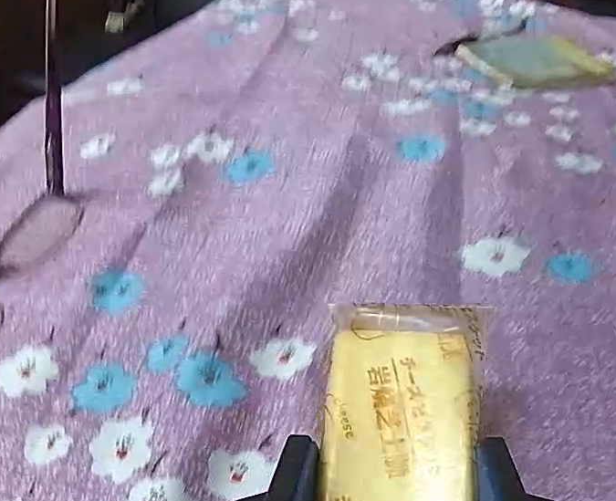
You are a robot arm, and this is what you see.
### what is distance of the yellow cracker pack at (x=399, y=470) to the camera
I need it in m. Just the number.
0.110

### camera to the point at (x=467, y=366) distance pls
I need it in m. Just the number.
0.126

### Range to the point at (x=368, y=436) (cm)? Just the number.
11.7

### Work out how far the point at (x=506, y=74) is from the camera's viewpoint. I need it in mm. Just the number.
369

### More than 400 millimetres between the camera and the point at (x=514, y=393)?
No

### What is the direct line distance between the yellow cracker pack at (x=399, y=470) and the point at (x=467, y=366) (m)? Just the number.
0.031

